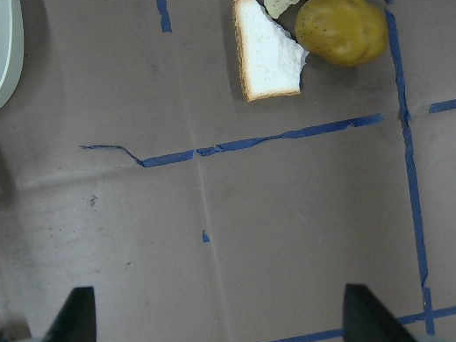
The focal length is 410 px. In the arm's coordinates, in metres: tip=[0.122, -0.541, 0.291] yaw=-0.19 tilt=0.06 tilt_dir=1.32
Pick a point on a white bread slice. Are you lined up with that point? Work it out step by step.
White bread slice: at (267, 50)
Spot straight below the gripper: (198, 187)
Error right in the picture ≈ 0.074 m
Error up in the picture ≈ 0.146 m
Picture right, in the arm's axes = (cos(yaw), sin(yaw)) = (cos(-0.19), sin(-0.19)) = (0.982, -0.189)
Picture up, in the arm's axes = (-sin(yaw), cos(yaw)) = (0.189, 0.982)
Move = error right × picture right + error up × picture up = 0.074 × (0.982, -0.189) + 0.146 × (0.189, 0.982) = (0.100, 0.129) m
New position = tip + move = (0.122, -0.541) + (0.100, 0.129) = (0.222, -0.412) m
Length of the move = √(0.100² + 0.129²) = 0.163 m
Lined up (within 0.02 m)? 0.163 ≥ 0.02, so no
